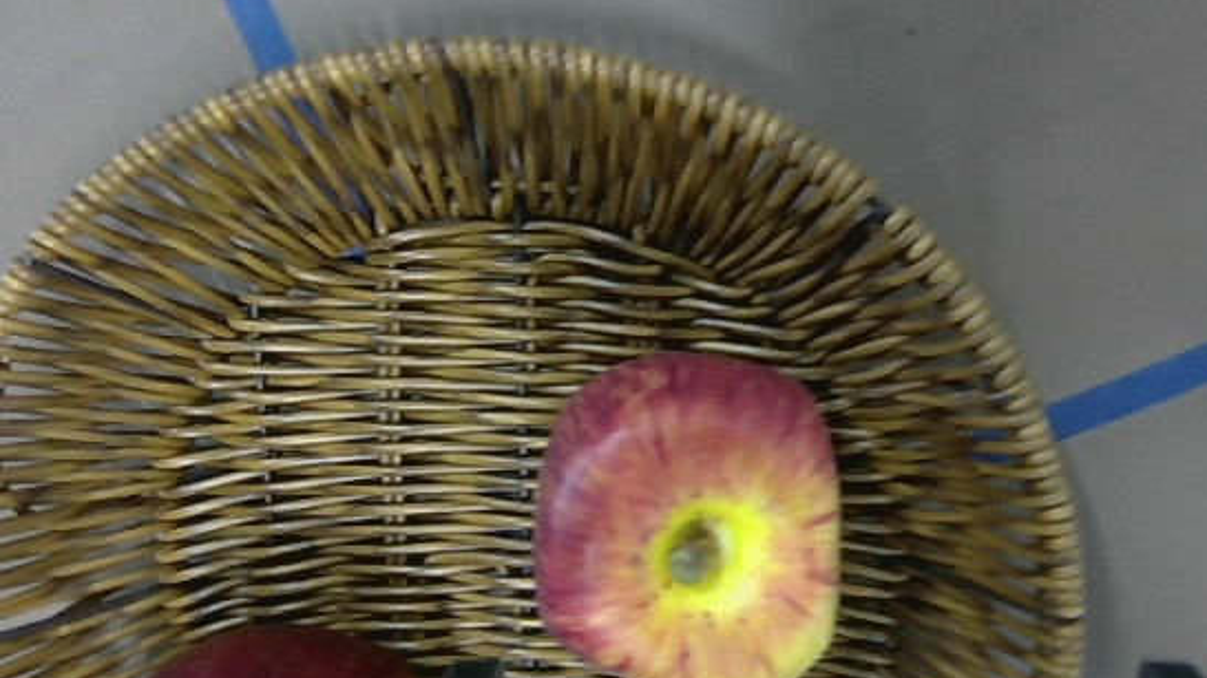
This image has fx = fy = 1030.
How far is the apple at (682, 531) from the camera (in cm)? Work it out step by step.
True span ≈ 6.2 cm
Endpoints: (536, 531), (838, 531)
Apparent span = 838 − 536 = 302 px
Distance from the camera = focal length × true span ÷ apparent span = 1030 × 6.2 ÷ 302 = 21.1 cm
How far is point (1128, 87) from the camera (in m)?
0.248
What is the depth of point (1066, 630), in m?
0.239
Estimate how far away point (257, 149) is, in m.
0.221
